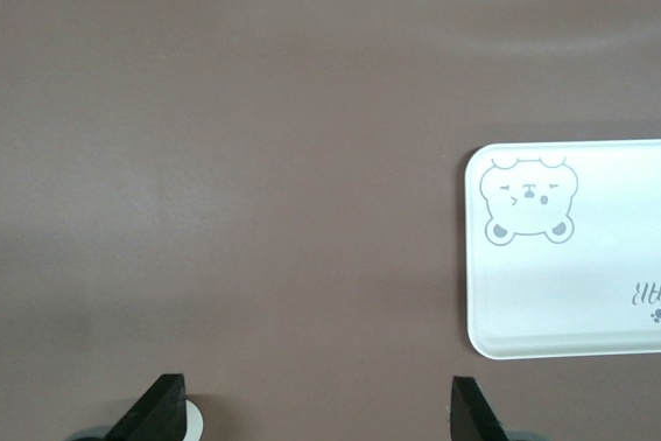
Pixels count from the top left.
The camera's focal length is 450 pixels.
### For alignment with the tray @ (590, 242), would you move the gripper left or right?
Right

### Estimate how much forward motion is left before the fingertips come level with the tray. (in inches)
Around 12.2 inches

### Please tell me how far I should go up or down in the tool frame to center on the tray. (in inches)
Up 0.8 inches

